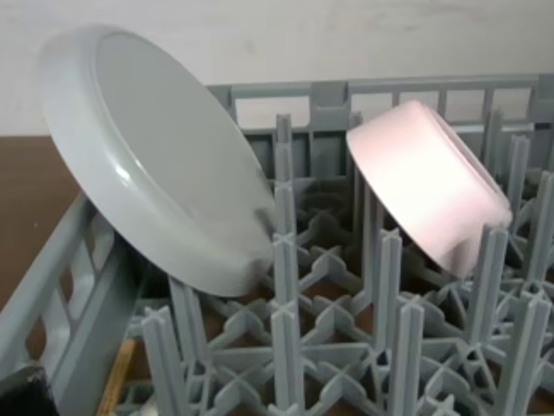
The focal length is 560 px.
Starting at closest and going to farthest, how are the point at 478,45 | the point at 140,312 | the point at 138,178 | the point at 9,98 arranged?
the point at 138,178, the point at 140,312, the point at 478,45, the point at 9,98

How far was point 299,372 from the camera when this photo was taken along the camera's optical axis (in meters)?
0.247

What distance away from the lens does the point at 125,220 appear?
25.8 centimetres

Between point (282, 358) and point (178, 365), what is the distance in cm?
4.7

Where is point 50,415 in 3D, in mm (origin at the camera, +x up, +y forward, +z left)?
(-35, 97, 38)

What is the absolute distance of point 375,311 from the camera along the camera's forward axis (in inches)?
11.55

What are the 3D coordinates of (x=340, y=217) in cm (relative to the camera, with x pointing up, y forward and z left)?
(-0.7, 43.2, -5.0)

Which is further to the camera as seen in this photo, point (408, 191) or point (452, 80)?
point (452, 80)

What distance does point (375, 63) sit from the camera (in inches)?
23.07

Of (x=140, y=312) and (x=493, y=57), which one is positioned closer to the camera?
(x=140, y=312)

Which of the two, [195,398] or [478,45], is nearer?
[195,398]

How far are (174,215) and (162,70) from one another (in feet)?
0.377

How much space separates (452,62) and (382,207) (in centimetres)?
33.3

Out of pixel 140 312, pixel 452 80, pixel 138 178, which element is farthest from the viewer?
pixel 452 80

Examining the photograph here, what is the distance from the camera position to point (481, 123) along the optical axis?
0.471 m

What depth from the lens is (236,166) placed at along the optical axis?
36.7 cm

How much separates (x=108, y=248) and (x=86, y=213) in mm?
31

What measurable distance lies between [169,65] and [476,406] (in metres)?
0.266

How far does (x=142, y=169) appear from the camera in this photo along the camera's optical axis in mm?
263

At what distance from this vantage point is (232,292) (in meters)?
0.307

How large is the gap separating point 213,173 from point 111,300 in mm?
92

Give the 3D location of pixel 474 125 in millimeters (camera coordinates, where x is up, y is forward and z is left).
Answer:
(72, 471, -173)

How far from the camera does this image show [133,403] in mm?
295
